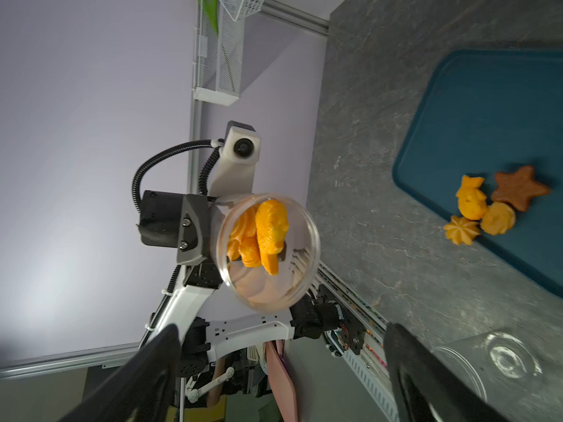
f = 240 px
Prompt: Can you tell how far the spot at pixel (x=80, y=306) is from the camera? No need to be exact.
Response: around 67 centimetres

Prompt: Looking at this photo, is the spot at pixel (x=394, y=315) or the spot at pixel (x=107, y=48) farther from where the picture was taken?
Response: the spot at pixel (x=107, y=48)

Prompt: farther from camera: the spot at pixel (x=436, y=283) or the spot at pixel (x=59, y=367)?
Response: the spot at pixel (x=59, y=367)

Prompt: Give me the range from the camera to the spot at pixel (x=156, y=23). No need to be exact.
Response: around 61 centimetres

